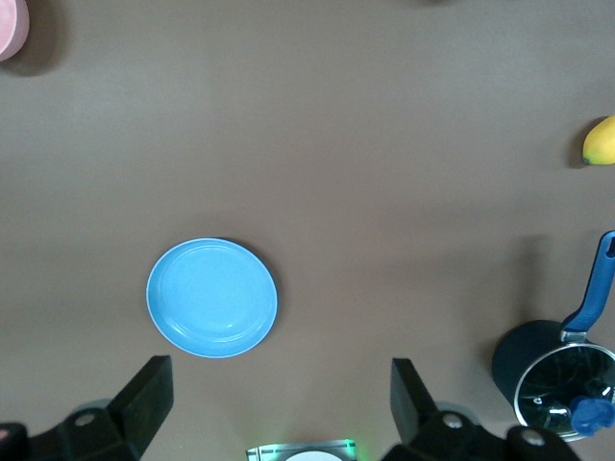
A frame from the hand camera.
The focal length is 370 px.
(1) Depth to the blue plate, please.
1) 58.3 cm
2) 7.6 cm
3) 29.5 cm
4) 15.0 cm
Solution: 1) 58.3 cm
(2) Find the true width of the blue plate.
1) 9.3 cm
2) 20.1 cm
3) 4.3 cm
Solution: 2) 20.1 cm
